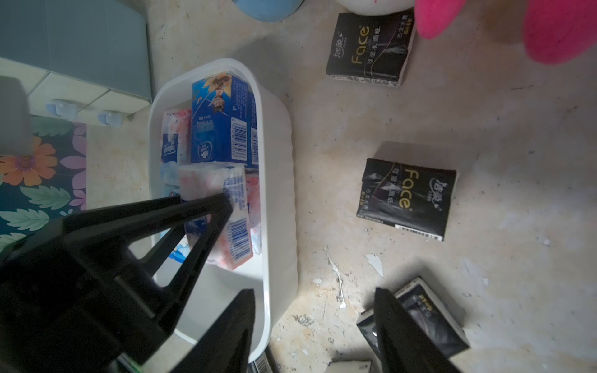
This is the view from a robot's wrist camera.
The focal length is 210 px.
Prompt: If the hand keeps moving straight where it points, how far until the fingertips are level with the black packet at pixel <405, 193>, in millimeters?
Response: 69

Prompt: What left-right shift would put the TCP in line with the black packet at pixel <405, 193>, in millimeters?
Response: 70 to the right

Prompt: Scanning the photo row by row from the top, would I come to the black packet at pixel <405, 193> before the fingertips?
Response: yes

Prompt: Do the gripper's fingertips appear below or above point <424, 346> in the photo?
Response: above

